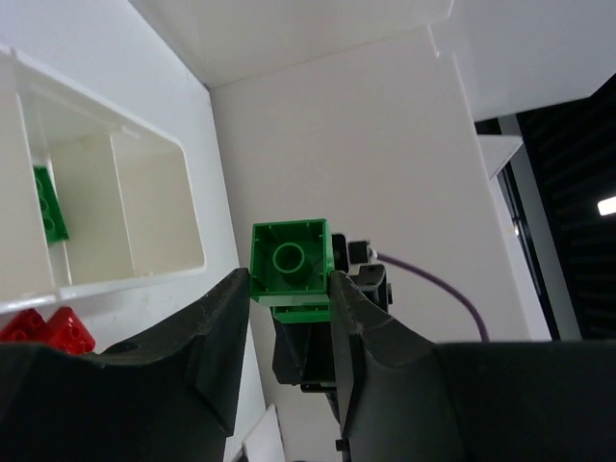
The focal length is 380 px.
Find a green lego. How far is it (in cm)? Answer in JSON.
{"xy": [54, 225], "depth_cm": 30.5}
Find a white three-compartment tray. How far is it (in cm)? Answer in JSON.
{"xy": [129, 154], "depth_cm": 37.5}
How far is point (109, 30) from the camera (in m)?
0.485
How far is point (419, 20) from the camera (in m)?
0.775
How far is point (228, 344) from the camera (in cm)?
10.4
